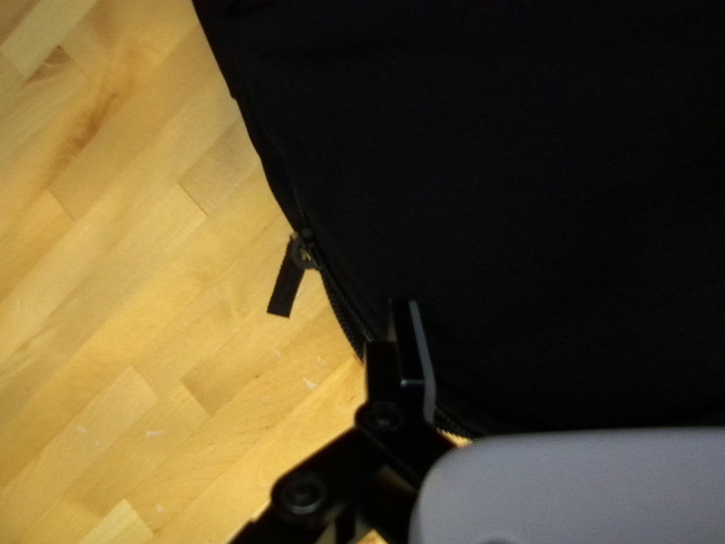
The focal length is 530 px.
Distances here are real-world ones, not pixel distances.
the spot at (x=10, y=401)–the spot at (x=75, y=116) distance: 17.9 cm
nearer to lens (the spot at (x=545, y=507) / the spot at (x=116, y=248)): The spot at (x=545, y=507)
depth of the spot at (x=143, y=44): 30.6 cm
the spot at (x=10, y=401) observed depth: 31.9 cm
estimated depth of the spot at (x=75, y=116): 31.2 cm
